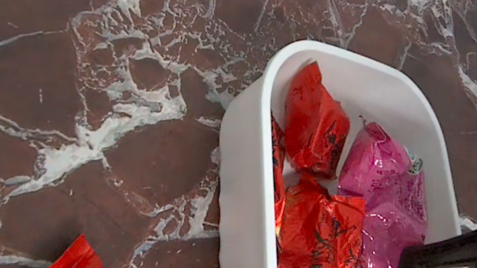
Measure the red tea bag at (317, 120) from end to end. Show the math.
Real span ≈ 6.1 cm
Edge pixels: (314, 176), (320, 72)
Apparent span = √((320 - 314)² + (176 - 72)²) = 104 px
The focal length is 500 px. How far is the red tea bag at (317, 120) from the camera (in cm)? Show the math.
Depth = focal length × real span / apparent span = 500 × 6.1 / 104 = 29.3 cm
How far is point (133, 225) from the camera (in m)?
0.271
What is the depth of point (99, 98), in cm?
28.2
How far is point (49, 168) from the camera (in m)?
0.254
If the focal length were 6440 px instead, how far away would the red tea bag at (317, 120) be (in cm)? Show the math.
Depth = focal length × real span / apparent span = 6440 × 6.1 / 104 = 377.7 cm
